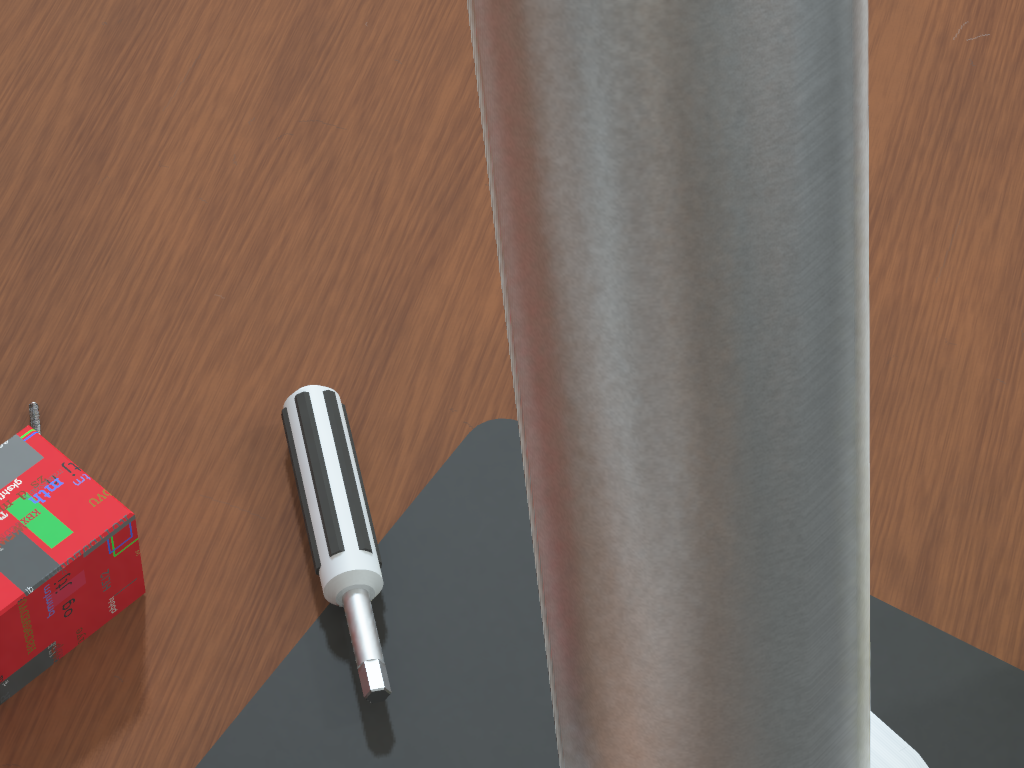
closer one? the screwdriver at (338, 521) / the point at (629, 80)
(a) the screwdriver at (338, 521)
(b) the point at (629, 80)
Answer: (b)
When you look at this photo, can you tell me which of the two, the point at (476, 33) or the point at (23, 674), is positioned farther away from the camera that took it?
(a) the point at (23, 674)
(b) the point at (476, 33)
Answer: (a)
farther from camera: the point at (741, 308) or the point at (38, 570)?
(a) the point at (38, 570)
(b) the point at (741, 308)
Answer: (a)
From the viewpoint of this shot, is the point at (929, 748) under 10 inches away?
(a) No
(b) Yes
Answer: (a)
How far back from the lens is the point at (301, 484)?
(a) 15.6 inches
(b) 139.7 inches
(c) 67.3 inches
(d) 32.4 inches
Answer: (d)
